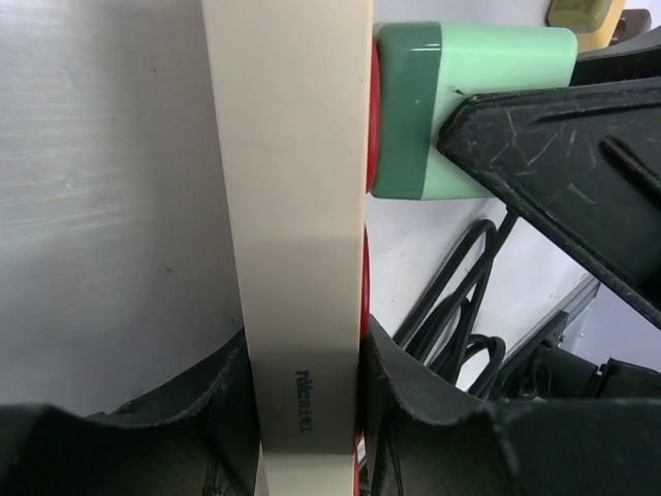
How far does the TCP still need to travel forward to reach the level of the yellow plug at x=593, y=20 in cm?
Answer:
About 15.6 centimetres.
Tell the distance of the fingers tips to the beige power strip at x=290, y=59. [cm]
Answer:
About 9.6 centimetres.
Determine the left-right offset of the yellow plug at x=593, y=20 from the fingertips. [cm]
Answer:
Right by 14.8 centimetres.
